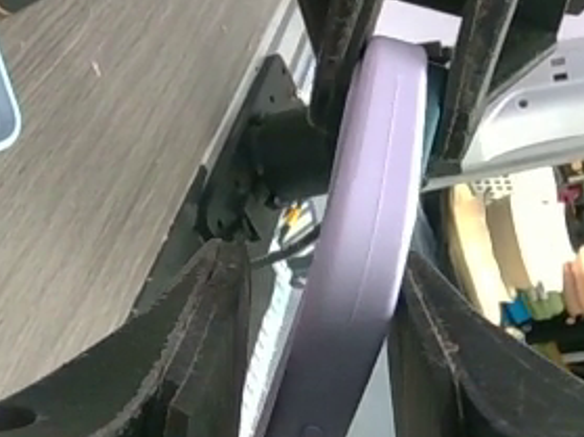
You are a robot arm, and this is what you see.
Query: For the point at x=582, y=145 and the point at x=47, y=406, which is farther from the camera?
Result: point at x=582, y=145
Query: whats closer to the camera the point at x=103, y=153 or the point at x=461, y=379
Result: point at x=461, y=379
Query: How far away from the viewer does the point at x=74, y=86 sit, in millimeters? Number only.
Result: 409
